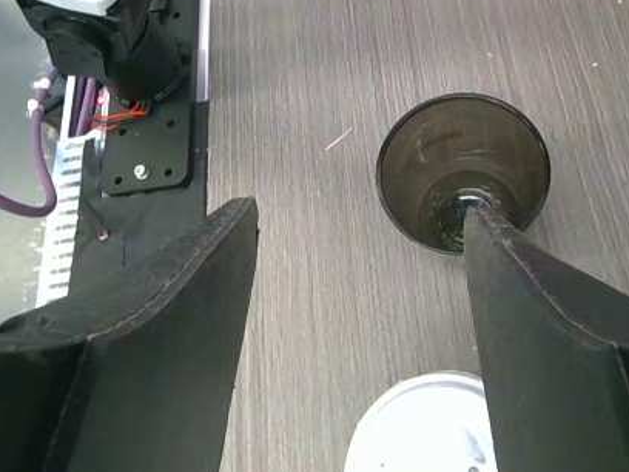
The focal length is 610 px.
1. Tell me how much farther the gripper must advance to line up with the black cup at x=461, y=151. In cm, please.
15.4 centimetres along the approach axis.
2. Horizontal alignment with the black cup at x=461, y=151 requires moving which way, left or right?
Right.
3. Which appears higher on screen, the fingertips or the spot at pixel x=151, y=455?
In the image, the fingertips appear higher than the spot at pixel x=151, y=455.
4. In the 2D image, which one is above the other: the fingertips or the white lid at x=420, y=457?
In the 2D image, the fingertips are above the white lid at x=420, y=457.
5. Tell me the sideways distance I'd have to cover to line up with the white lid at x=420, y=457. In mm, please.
From here, 25 millimetres right.
